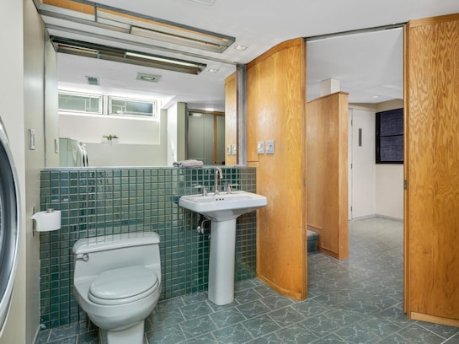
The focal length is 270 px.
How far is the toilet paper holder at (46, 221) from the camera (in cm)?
170.4
